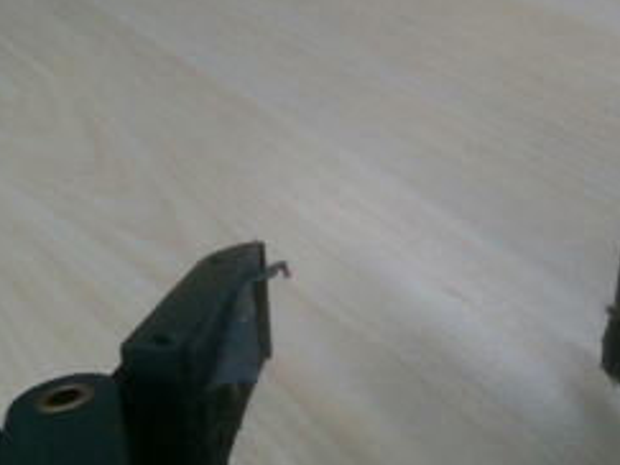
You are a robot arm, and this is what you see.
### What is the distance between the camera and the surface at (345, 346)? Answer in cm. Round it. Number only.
14

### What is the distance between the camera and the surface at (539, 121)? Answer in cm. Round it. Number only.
15

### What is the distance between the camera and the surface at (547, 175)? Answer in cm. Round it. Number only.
14

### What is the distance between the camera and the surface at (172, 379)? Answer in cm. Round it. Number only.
7

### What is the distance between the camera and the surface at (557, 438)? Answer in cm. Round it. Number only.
11

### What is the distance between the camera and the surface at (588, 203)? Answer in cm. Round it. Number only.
14

